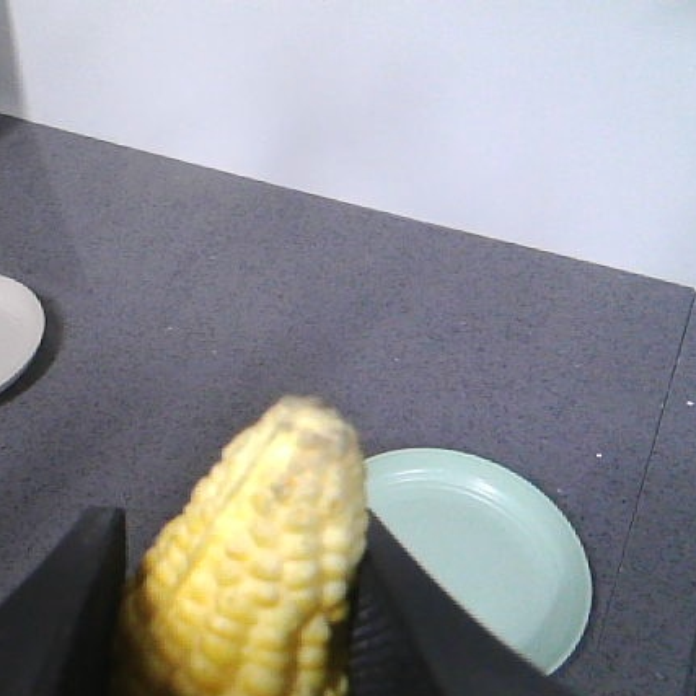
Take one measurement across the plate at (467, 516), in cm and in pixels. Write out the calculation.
Actual size ≈ 17.6 cm
Opposite edges: (397, 450), (584, 627)
Size in pixels = √((584 - 397)² + (627 - 450)²) = 257 px
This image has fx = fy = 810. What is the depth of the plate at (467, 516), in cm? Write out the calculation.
Depth = focal length · actual size / size in pixels = 810 · 17.6 / 257 = 55.5 cm
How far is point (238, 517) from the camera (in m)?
0.10
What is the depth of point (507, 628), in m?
0.54
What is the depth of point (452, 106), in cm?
77.9
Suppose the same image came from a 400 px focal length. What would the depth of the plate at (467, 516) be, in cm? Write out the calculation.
Depth = focal length · actual size / size in pixels = 400 · 17.6 / 257 = 27.4 cm
